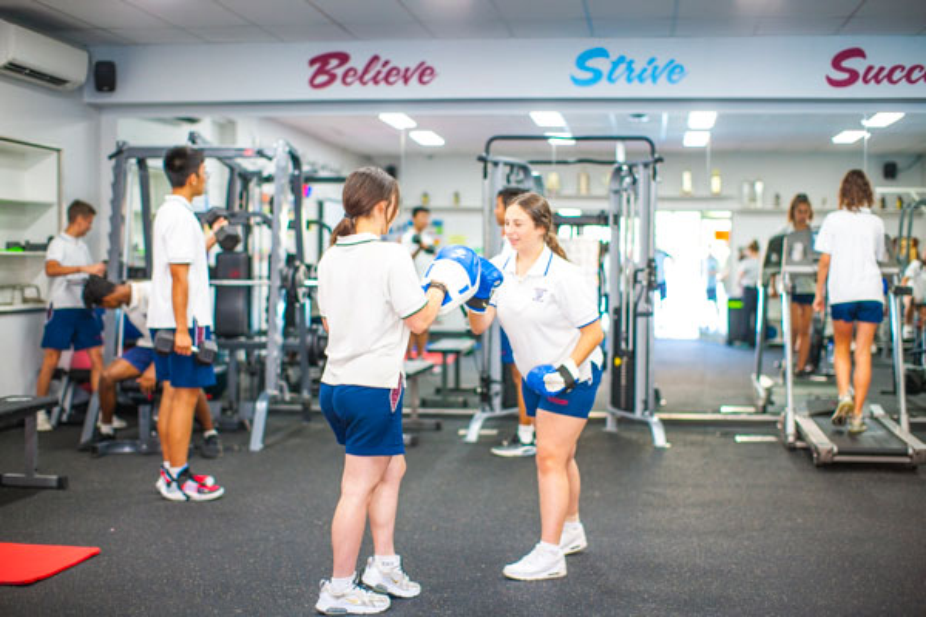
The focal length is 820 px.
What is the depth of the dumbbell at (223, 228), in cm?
504.3
